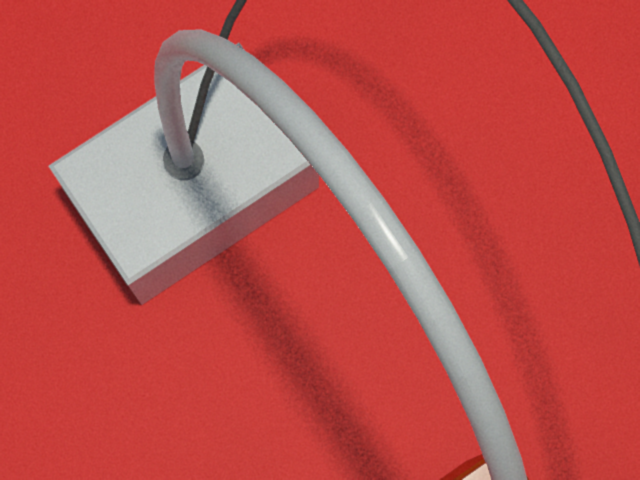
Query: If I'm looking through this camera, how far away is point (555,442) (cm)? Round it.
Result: 77 cm.
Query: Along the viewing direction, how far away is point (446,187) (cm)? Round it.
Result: 80 cm.
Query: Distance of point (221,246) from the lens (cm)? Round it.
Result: 77 cm.
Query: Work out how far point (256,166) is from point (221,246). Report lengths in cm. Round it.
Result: 6 cm.
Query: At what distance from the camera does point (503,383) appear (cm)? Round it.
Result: 78 cm.
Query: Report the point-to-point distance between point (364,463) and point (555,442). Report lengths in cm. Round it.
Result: 9 cm.
